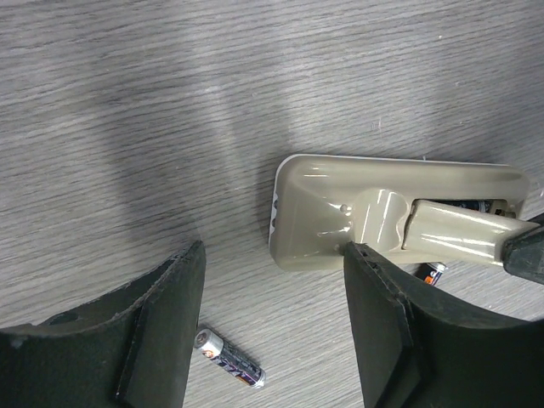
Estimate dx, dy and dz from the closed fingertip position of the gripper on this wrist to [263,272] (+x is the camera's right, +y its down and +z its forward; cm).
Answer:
(-0.7, 1.2, 1.8)

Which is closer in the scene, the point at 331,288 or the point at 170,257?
the point at 170,257

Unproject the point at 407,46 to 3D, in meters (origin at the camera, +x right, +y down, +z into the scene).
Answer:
(0.057, -0.066, 0.151)

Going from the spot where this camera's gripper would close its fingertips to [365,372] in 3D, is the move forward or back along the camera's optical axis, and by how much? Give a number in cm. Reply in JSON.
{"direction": "back", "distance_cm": 3.8}

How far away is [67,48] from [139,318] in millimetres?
90

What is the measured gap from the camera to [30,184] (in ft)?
0.413

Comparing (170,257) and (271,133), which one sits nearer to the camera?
(170,257)

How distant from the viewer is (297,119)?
14.7 centimetres

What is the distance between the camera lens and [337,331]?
0.639ft

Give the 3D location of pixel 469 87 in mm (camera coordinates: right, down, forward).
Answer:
(93, -55, 168)

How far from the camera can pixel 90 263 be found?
141 mm

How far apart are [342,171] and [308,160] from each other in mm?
14

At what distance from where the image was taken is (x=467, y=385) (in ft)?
0.184

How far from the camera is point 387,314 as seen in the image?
0.288 feet

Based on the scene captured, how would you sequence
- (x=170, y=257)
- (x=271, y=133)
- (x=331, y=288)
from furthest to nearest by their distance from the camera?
1. (x=331, y=288)
2. (x=271, y=133)
3. (x=170, y=257)

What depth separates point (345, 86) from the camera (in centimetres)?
14.9

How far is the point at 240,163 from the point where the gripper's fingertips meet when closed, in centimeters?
3.8

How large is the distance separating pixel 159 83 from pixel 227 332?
11.2 cm

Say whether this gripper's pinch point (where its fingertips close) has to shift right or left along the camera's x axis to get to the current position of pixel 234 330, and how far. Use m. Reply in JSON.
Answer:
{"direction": "left", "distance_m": 0.021}

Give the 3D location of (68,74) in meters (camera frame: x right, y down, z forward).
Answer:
(-0.065, -0.041, 0.119)

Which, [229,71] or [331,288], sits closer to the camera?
[229,71]

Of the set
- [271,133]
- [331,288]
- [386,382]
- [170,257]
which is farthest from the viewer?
[331,288]

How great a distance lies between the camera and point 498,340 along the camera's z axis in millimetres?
45

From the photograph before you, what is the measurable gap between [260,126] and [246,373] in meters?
0.114

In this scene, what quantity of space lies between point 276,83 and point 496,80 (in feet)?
0.368

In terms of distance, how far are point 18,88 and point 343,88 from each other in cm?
11.4

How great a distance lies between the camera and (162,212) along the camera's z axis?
14.3cm
